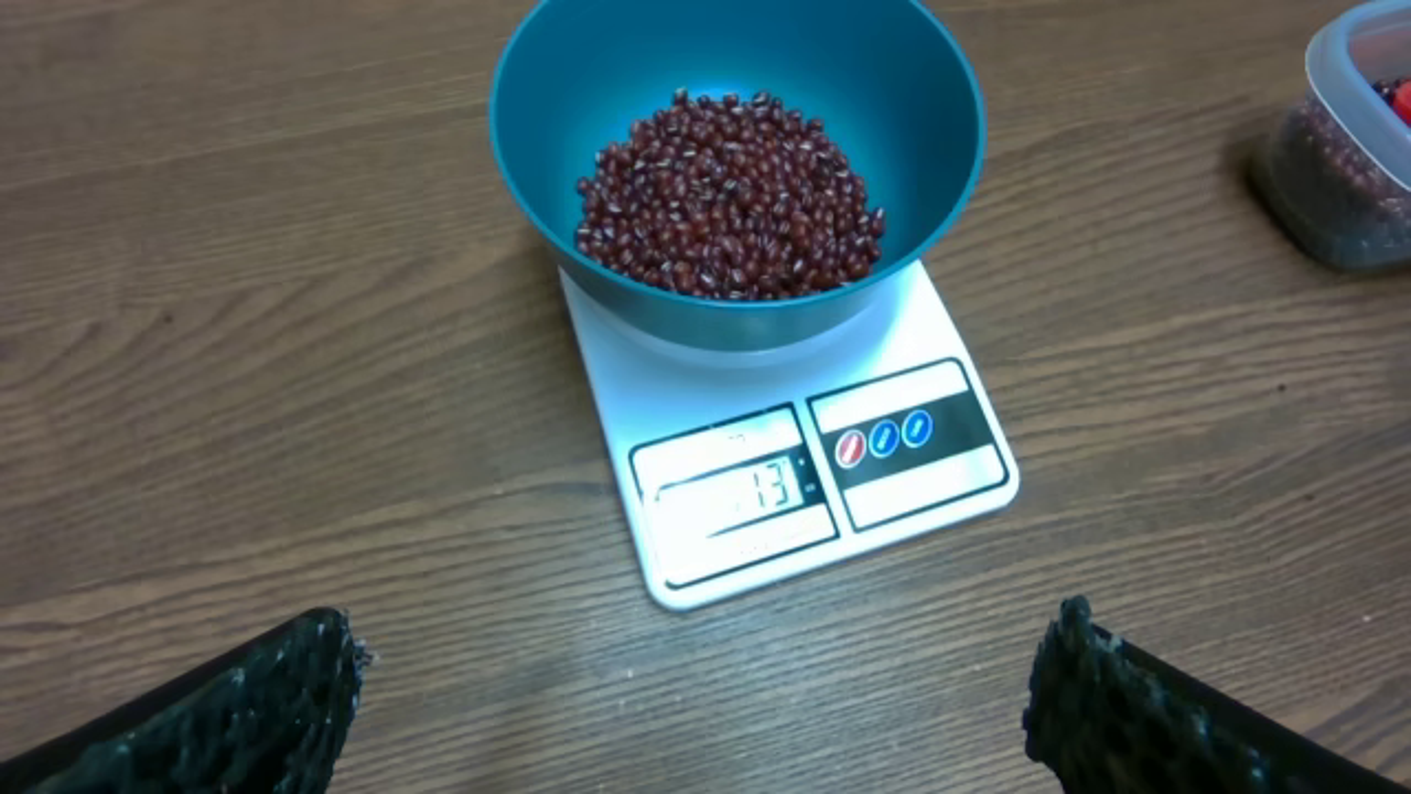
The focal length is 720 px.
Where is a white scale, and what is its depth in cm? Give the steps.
Position in the image: (805, 451)
Edge pixels: (609, 447), (963, 345)
Size in pixels = √((963 - 609)² + (447 - 345)²) = 368 px
Actual size ≈ 15.1 cm
Distance = focal length × actual size / size in pixels = 720 × 15.1 / 368 = 29.5 cm
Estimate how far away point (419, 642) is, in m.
0.262
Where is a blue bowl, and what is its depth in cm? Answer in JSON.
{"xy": [865, 65], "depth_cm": 29.0}
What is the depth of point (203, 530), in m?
0.276
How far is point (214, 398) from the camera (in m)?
0.300
